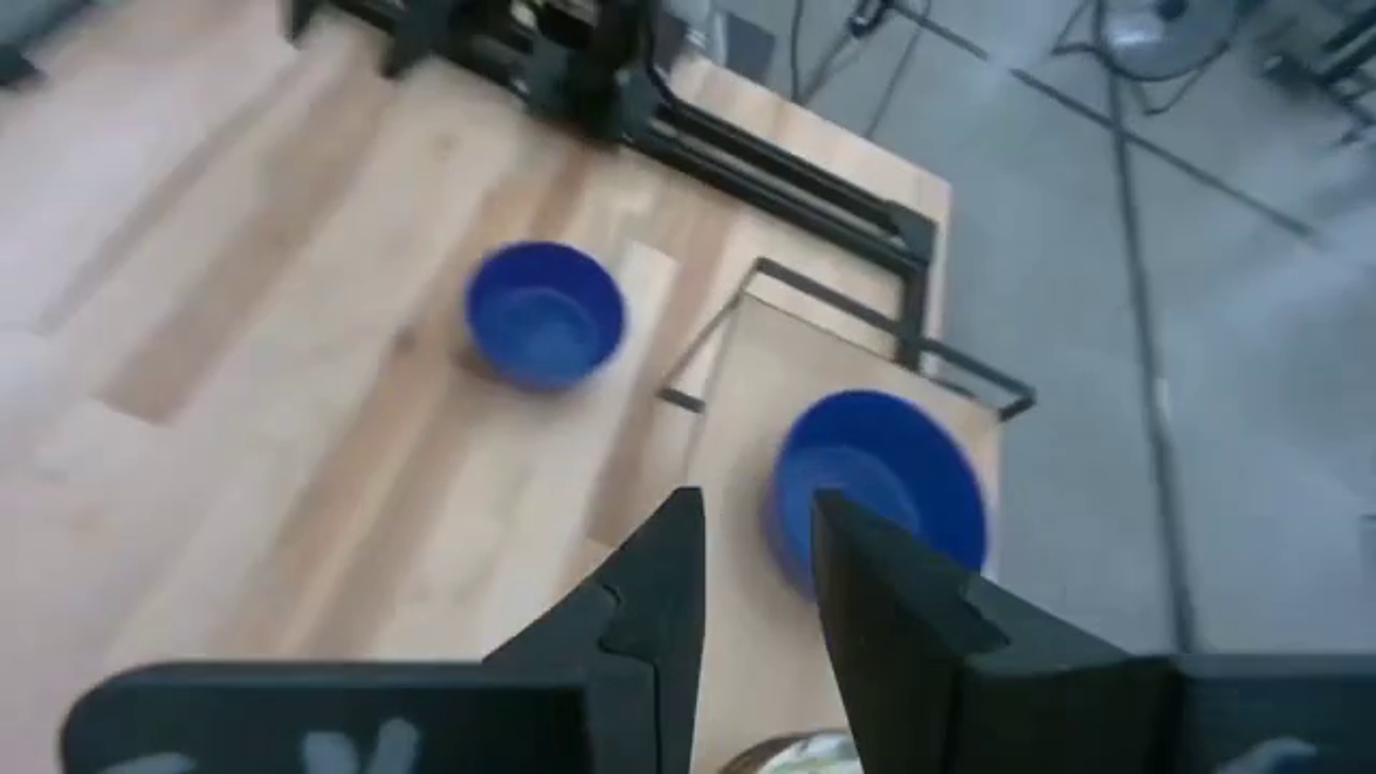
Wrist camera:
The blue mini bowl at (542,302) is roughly 117 millimeters across.
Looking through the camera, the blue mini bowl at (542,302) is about 564 millimeters away.
